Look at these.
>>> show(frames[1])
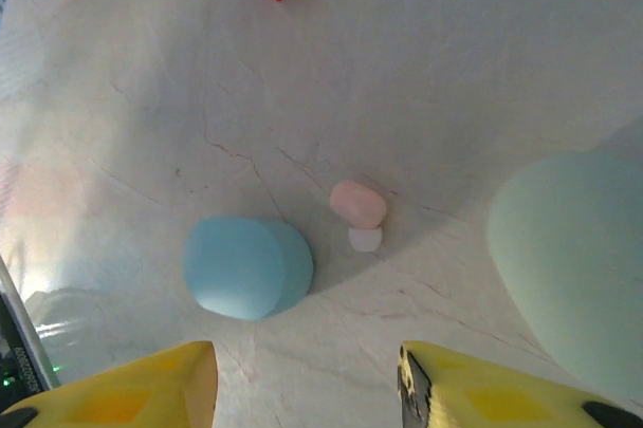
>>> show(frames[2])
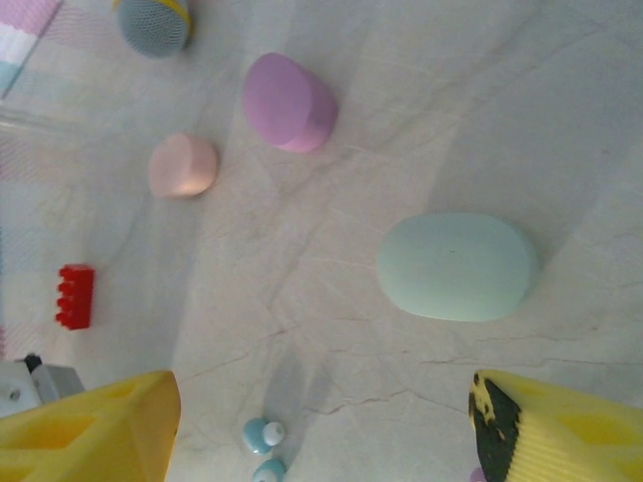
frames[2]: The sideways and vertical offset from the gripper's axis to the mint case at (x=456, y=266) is 49 millimetres to the right and 1 millimetre up.
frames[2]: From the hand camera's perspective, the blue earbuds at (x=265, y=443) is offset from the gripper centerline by 133 millimetres down.
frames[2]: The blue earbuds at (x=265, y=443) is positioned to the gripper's left.
